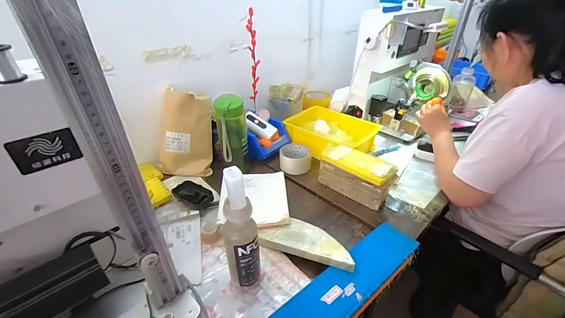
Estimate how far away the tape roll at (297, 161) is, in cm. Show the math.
Opposite edges: (279, 158), (311, 158)
Physical size: about 8.8 cm
Size in the image = 311 - 279 = 32 px
Focal length: about 280 px
Distance = focal length * physical size / size in the image = 280 * 8.8 / 32 = 77.0 cm
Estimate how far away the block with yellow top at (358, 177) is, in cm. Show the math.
Opposite edges: (320, 155), (388, 190)
Physical size: about 17.6 cm
Size in the image = sqrt((388 - 320)^2 + (190 - 155)^2) = 76 px
Distance = focal length * physical size / size in the image = 280 * 17.6 / 76 = 64.8 cm
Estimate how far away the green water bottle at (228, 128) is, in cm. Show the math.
Opposite edges: (233, 93), (242, 173)
Physical size: about 19.4 cm
Size in the image = sqrt((242 - 233)^2 + (173 - 93)^2) = 81 px
Distance = focal length * physical size / size in the image = 280 * 19.4 / 81 = 67.1 cm
